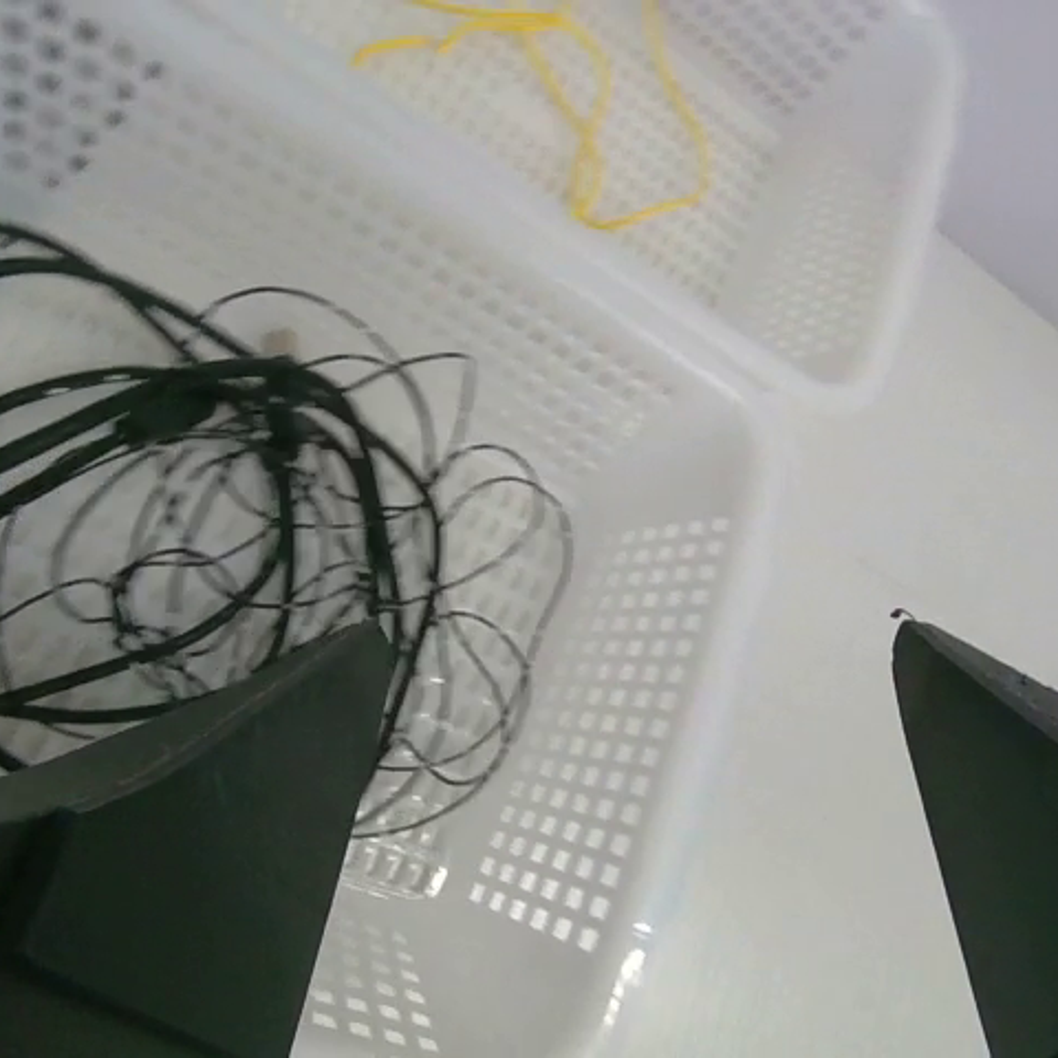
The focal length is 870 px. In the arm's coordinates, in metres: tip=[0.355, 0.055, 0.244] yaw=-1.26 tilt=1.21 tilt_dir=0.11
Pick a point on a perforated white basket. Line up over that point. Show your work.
Perforated white basket: at (139, 131)
Spot straight below the gripper: (375, 723)
Offset right in the picture ≈ -0.108 m
Offset up in the picture ≈ 0.199 m
Picture right, in the arm's axes = (cos(yaw), sin(yaw)) = (cos(-1.26), sin(-1.26)) = (0.306, -0.952)
Picture up, in the arm's axes = (-sin(yaw), cos(yaw)) = (0.952, 0.306)
Move = offset right × picture right + offset up × picture up = -0.108 × (0.306, -0.952) + 0.199 × (0.952, 0.306) = (0.156, 0.164) m
Goal = tip + move = (0.355, 0.055) + (0.156, 0.164) = (0.511, 0.219) m
Length of the move = √(0.156² + 0.164²) = 0.226 m
Lined up already (within 0.02 m)? 0.226 ≥ 0.02, so no
